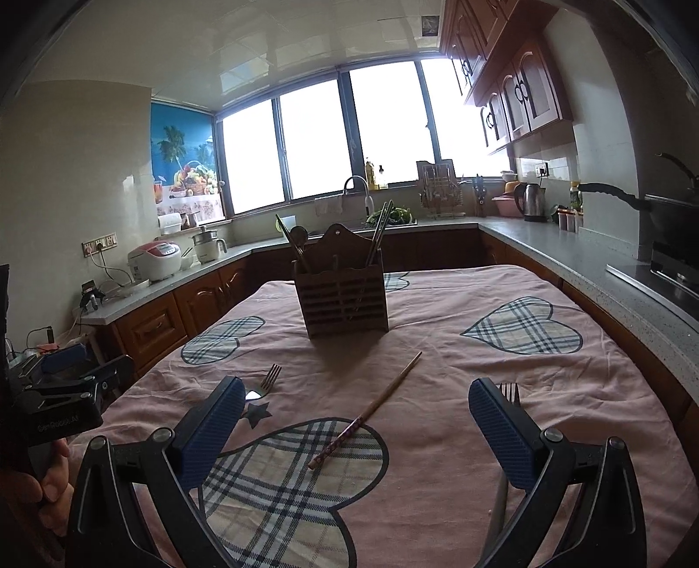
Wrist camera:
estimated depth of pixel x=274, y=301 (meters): 0.68
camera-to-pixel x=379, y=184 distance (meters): 1.91
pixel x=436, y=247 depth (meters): 1.42
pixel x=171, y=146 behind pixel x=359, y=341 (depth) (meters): 1.12
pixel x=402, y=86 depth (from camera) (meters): 1.70
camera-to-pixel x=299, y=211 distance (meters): 2.08
